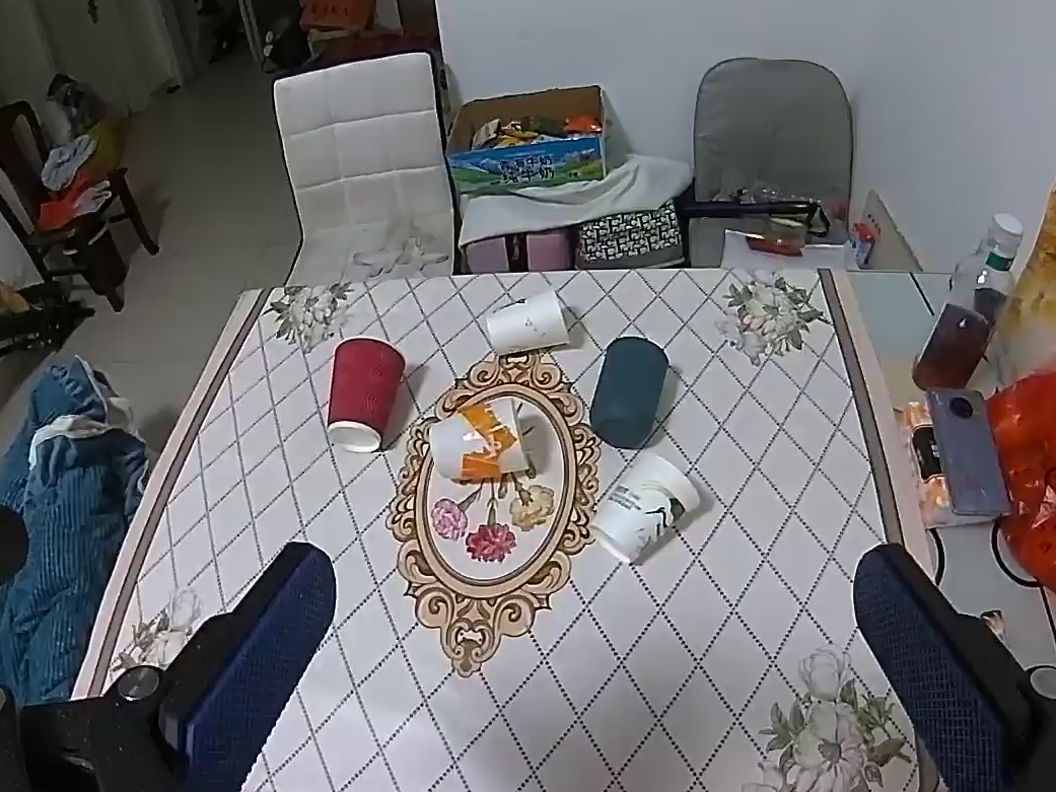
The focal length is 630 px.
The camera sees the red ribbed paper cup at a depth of 67.0cm.
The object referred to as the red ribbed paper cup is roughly 13.1cm long.
